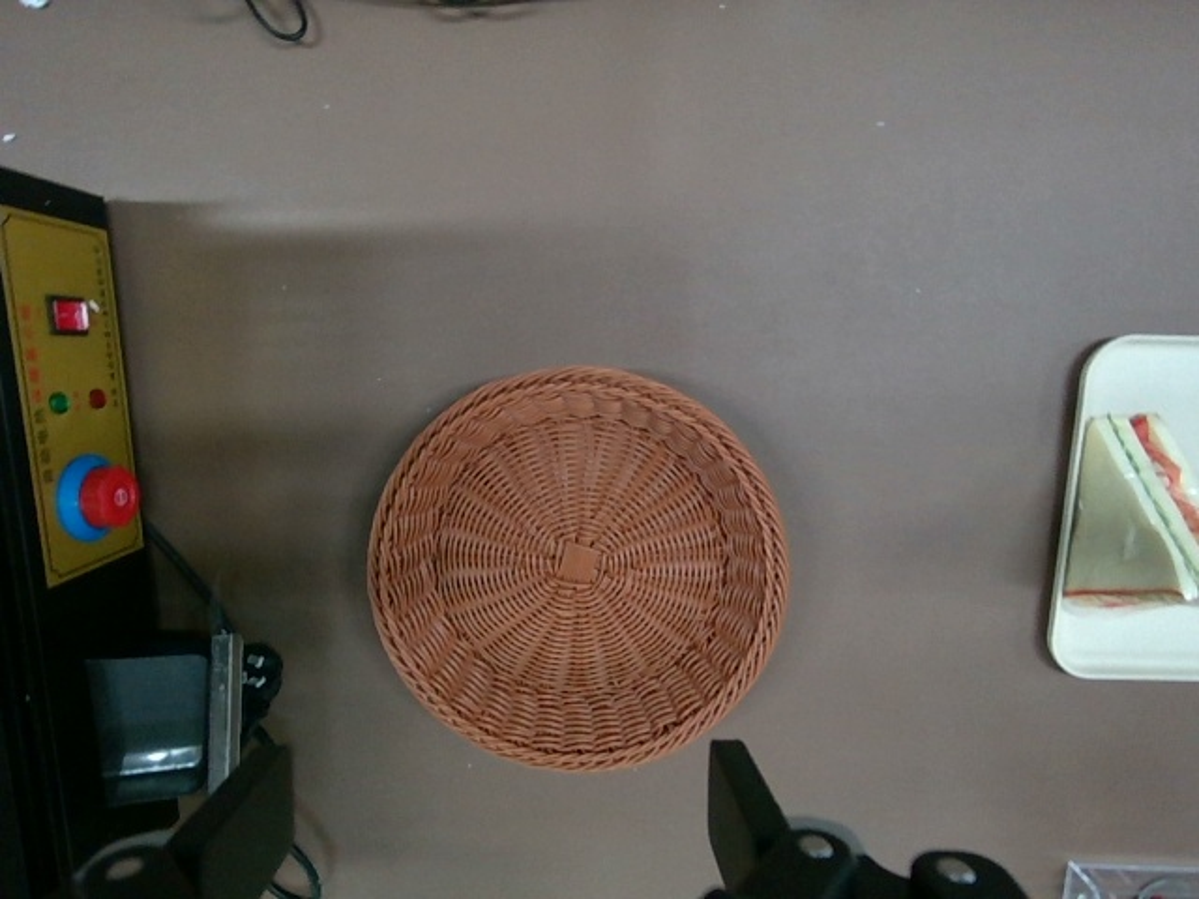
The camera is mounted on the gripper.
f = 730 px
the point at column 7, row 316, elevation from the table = 12 centimeters
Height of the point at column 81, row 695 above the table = 9 centimeters
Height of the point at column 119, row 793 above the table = 8 centimeters
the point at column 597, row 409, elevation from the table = 3 centimeters
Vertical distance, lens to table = 54 centimeters
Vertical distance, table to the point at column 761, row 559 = 5 centimeters
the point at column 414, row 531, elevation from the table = 3 centimeters
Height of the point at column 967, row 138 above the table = 0 centimeters
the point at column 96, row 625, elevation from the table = 7 centimeters
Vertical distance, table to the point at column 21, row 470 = 12 centimeters
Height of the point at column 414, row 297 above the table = 0 centimeters
